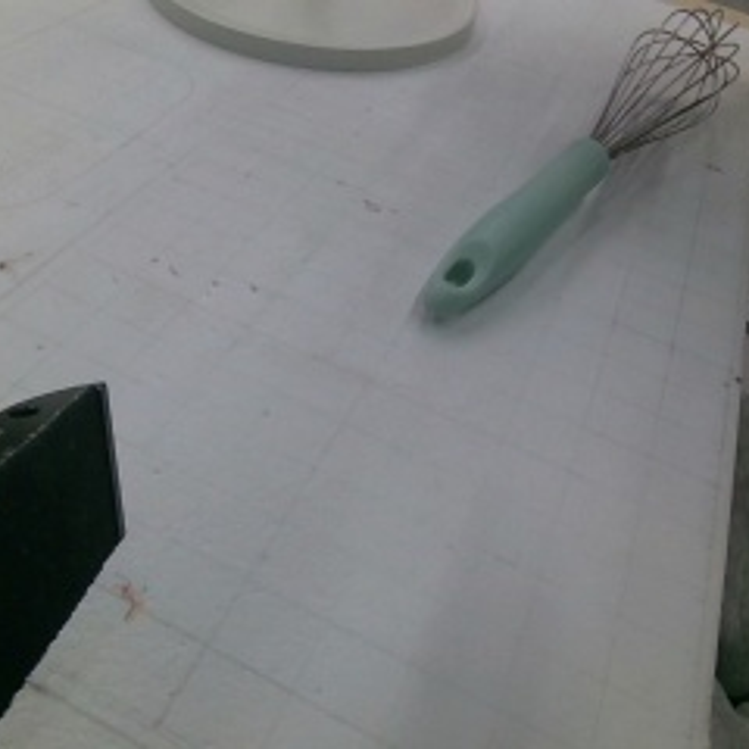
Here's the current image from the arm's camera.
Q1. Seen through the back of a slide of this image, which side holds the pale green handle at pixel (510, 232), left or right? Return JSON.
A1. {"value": "left"}

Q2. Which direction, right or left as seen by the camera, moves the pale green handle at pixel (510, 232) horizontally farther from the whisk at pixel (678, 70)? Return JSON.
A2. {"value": "left"}

